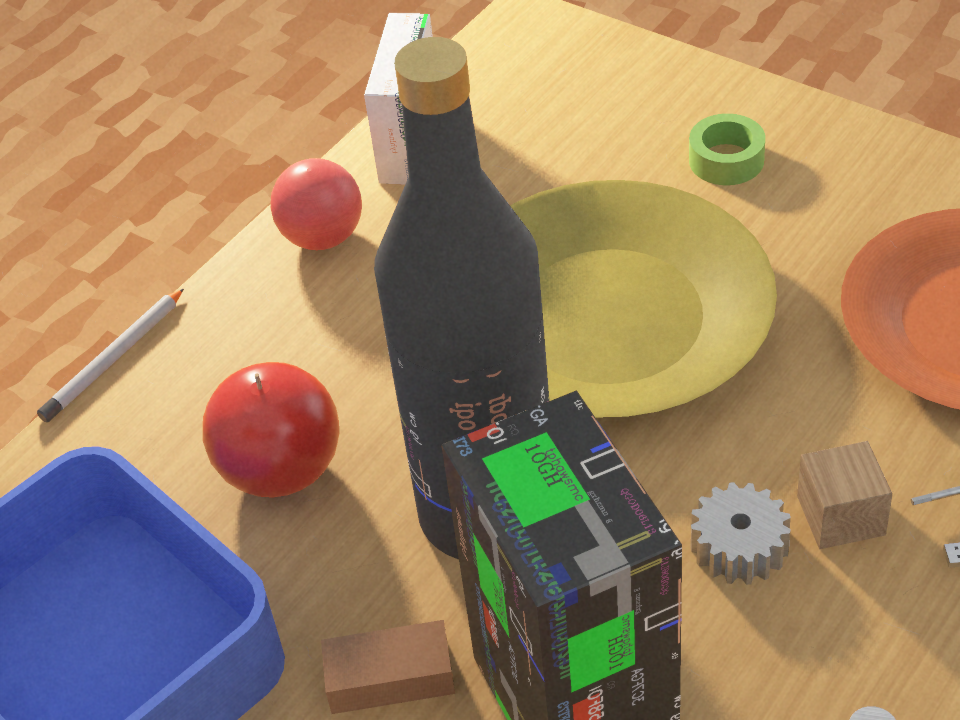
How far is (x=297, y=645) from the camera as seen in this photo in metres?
0.866

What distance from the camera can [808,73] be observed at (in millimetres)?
2372

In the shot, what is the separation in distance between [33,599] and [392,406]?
22.4 cm

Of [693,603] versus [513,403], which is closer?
[513,403]

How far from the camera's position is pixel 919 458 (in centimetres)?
91.5

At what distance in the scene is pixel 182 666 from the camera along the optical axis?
0.859 meters

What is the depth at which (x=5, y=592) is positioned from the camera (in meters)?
0.900

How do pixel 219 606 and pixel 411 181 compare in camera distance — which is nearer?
pixel 411 181

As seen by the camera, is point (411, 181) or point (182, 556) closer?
point (411, 181)

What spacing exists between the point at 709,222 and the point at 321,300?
241mm

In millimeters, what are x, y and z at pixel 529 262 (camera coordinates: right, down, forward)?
(22, -44, 767)

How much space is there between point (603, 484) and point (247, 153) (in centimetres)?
172.4

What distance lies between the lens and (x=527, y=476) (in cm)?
71.1

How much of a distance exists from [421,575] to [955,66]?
5.592 ft

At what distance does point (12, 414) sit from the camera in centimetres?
205.6

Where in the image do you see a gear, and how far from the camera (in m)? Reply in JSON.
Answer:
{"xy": [740, 533], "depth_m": 0.866}

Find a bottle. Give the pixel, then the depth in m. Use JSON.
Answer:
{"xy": [454, 284], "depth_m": 0.748}

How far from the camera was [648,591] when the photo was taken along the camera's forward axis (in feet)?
2.280

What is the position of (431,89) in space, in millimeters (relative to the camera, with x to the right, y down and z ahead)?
(-20, -110, 688)
